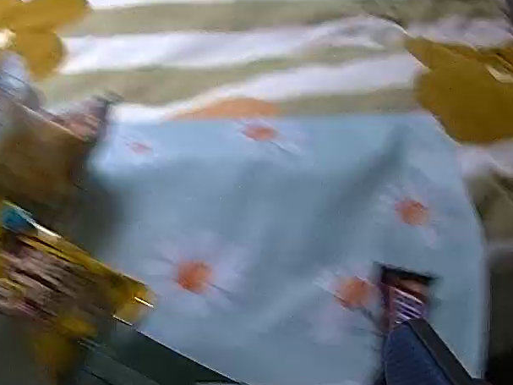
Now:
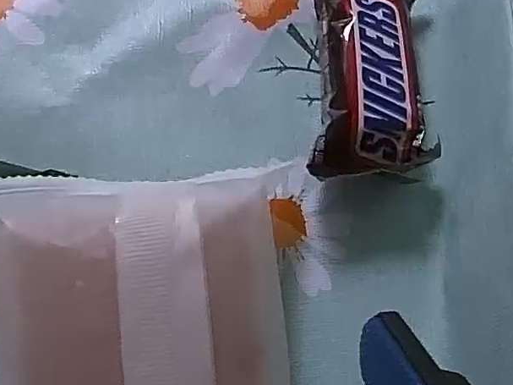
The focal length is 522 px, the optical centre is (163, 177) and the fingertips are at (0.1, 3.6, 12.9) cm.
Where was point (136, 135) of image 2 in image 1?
[282, 364]
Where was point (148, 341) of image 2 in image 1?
out of view
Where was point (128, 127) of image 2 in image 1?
[278, 359]
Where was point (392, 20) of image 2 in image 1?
[416, 309]
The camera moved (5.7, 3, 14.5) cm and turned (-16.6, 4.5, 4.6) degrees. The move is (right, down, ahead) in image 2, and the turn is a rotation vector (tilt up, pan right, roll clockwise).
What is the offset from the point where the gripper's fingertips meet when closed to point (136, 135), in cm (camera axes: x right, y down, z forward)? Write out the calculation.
Same point in image 1: (282, 364)
Lens distortion: too large to triangulate
Depth ≈ 15.0 cm
Right of the camera = (x − centre x) × depth / focal length = (136 − 163) × 15.0 / 522 = -0.8 cm
Down from the camera = (y − centre y) × depth / focal length = (135 − 177) × 15.0 / 522 = -1.2 cm
Offset = (right, down, depth) − fingertips = (-0.8, -1.2, 15.0) − (0.1, 3.6, 12.9) = (-0.9, -4.8, 2.1) cm
Between the fingers? no
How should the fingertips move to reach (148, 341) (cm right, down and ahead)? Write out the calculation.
Same point in image 1: out of view, so can't triangulate
Depth ≈ 10.2 cm
Right of the camera = (x − centre x) × depth / focal length = (148 − 163) × 10.2 / 522 = -0.3 cm
Down from the camera = (y − centre y) × depth / focal length = (341 − 177) × 10.2 / 522 = 3.2 cm
Offset = (right, down, depth) − fingertips = (-0.3, 3.2, 10.2) − (0.1, 3.6, 12.9) = (-0.4, -0.4, -2.7) cm
Between the fingers? maybe
